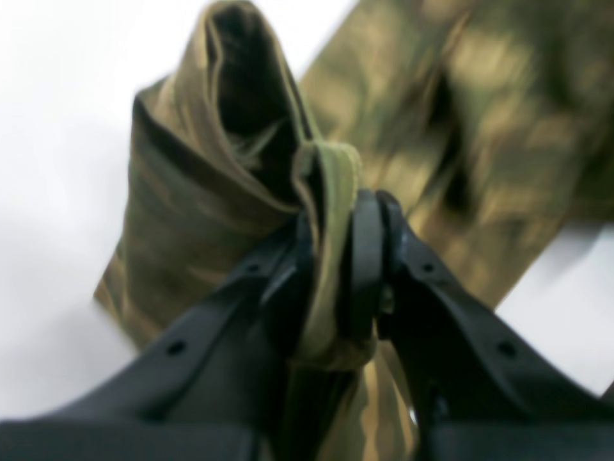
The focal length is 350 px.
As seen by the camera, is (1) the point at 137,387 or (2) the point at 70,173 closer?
(1) the point at 137,387

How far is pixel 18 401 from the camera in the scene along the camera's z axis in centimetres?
22.1

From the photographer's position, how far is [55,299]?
0.717 ft

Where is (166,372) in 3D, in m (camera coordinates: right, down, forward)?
(-0.021, 0.022, 0.056)

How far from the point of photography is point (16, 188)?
0.222 meters

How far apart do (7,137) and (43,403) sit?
15.8 centimetres

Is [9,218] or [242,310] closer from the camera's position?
[242,310]

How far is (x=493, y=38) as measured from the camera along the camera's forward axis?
207 millimetres

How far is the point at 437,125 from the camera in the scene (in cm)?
20.3

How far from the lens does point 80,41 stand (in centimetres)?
21.8

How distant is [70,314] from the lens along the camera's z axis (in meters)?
0.219

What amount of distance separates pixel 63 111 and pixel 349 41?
0.172 metres

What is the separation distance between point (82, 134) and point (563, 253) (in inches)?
12.45

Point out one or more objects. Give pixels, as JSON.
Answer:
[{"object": "t-shirt", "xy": [506, 127]}]

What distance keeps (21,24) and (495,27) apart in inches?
11.24

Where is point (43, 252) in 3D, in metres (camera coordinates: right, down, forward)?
(-0.151, 0.013, 0.219)

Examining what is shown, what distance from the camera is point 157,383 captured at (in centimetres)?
5.4
